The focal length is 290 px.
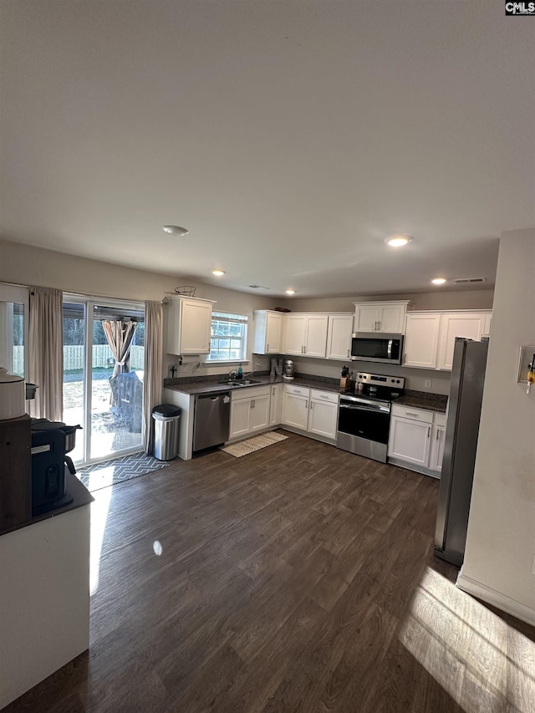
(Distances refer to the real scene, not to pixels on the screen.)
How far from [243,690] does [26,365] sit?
316 centimetres

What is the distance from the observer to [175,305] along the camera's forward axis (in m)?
4.07

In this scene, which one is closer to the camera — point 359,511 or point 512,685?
point 512,685

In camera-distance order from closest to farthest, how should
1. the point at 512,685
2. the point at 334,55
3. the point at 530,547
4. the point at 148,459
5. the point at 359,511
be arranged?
the point at 334,55
the point at 512,685
the point at 530,547
the point at 359,511
the point at 148,459

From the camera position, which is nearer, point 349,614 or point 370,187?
point 370,187

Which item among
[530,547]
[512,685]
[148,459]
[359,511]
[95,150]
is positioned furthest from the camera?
[148,459]

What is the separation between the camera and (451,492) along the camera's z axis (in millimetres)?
2354

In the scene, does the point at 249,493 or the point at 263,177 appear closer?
the point at 263,177

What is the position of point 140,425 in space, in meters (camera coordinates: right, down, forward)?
(-1.82, 0.99, 4.11)

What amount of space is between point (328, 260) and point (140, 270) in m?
2.47

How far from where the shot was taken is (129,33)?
0.77 m

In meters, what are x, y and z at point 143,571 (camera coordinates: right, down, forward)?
(-0.90, 1.56, 2.09)

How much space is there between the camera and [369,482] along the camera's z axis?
3541mm

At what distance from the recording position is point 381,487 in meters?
3.43

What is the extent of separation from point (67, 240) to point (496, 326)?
3.52 m

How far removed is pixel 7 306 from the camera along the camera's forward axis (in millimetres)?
2801

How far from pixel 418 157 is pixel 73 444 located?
2.28 meters

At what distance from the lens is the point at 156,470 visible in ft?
11.9

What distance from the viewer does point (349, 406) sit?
14.5 feet

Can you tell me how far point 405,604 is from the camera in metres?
1.94

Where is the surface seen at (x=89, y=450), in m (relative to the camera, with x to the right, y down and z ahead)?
(-2.21, 1.18, 3.59)

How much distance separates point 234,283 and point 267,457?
8.65 feet

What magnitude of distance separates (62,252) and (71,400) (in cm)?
168
